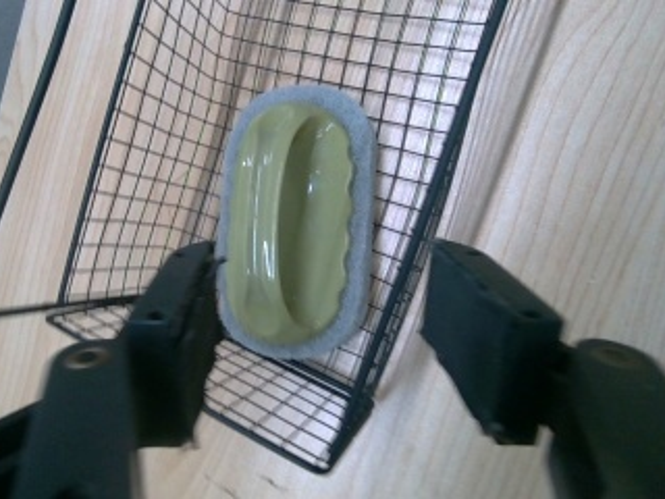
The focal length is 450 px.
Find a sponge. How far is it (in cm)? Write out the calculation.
Position in the image: (294, 244)
Edge pixels: (289, 357), (301, 85)
Apparent span = √((301 − 289)² + (357 − 85)²) = 272 px
Physical span ≈ 13.4 cm
Distance = focal length × physical span / apparent span = 450 × 13.4 / 272 = 22.2 cm
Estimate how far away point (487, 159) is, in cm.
21.2
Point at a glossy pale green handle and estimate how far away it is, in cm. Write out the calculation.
Position in the image: (294, 173)
Edge pixels: (281, 344), (297, 105)
Apparent span = √((297 − 281)² + (344 − 105)²) = 240 px
Physical span ≈ 11.0 cm
Distance = focal length × physical span / apparent span = 450 × 11.0 / 240 = 20.6 cm
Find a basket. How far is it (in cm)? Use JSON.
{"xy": [217, 50], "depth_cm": 26.7}
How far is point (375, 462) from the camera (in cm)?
23.1
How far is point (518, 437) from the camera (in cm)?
7.6
